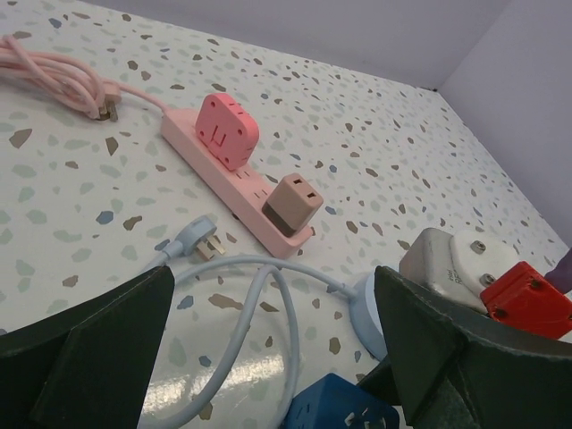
Suppose the gripper slides to the right. Is it moving toward the pink adapter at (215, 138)?
a. Yes
b. No
-> b
Which side should the power strip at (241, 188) be moved toward, right or left in this photo, to come in line with the gripper?
a. right
b. left
-> a
